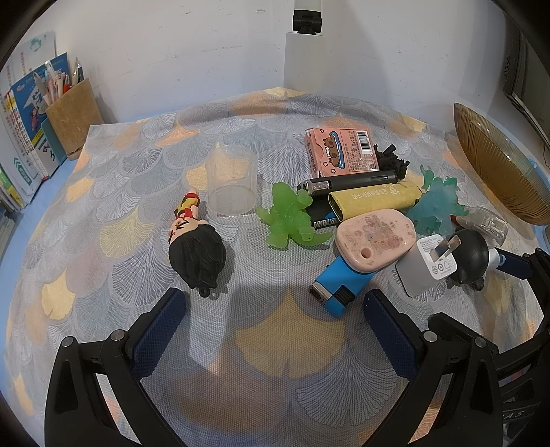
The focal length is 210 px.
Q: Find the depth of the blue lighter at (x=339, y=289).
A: about 9.8 centimeters
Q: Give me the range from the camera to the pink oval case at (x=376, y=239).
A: about 10.2 centimeters
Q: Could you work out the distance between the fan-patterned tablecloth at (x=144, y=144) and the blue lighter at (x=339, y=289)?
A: about 24.2 centimeters
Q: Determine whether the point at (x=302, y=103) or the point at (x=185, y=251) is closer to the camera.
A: the point at (x=185, y=251)
